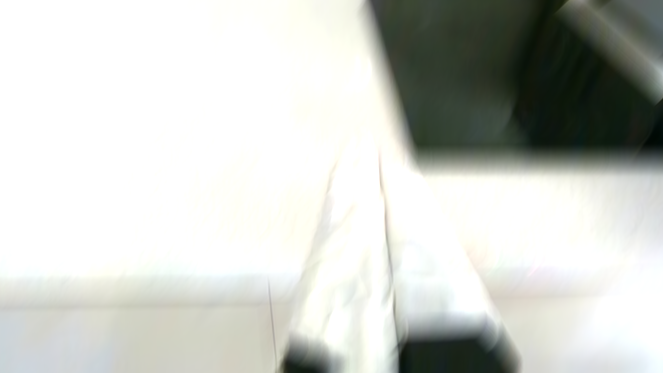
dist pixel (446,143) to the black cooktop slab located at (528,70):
19 centimetres.
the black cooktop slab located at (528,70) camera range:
51 centimetres.
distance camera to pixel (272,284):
31 centimetres.
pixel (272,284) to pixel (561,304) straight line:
24 centimetres.
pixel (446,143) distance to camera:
40 centimetres.
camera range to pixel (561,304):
36 centimetres.
